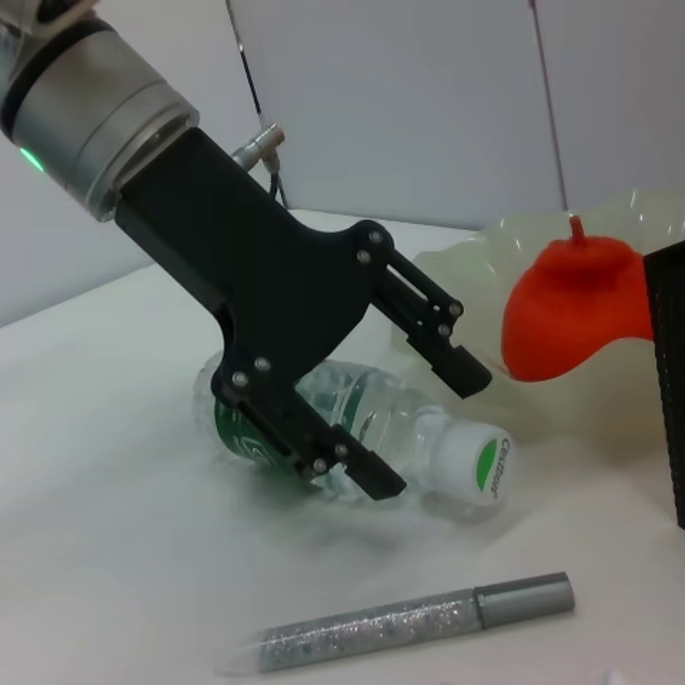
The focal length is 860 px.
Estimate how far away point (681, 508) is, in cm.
32.1
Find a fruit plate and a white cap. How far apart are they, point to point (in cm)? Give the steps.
Fruit plate: pixel (608, 396), depth ≈ 36.5 cm
White cap: pixel (473, 464), depth ≈ 33.9 cm
Gap in the image plane ≈ 6.7 cm
Depth gap = 36.5 - 33.9 = 2.6 cm
Distance = sqrt(gap in the image plane^2 + depth gap^2) = sqrt(6.7^2 + 2.6^2) = 7.2 cm
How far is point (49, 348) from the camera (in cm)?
74.7
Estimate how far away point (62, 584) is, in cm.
40.9
